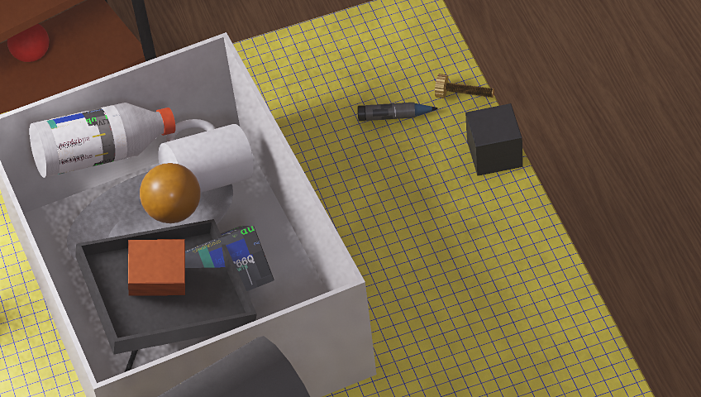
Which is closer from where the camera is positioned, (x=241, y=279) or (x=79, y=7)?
(x=241, y=279)

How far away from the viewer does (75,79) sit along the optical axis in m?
3.501

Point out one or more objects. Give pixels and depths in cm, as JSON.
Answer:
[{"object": "marker", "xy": [392, 111], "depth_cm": 256.9}, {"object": "block", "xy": [494, 139], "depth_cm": 247.8}]

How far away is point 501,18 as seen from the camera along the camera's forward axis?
12.487 ft

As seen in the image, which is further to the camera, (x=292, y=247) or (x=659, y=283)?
(x=659, y=283)

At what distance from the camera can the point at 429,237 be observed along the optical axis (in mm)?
2465

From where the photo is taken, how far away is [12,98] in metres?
3.485

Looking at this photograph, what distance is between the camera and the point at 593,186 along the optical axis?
11.644 ft

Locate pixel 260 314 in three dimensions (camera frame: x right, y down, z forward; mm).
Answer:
(-101, 131, 2411)

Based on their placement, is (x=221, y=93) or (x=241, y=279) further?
(x=221, y=93)

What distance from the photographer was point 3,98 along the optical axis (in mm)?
3488

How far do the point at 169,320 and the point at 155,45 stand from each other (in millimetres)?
1620

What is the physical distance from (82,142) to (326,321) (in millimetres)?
358

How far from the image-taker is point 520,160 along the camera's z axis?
250.8cm

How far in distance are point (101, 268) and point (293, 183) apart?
9.23 inches

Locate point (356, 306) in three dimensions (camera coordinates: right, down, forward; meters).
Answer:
(0.007, 0.113, 2.244)

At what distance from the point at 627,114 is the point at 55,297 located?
63.94 inches

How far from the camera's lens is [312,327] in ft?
7.344
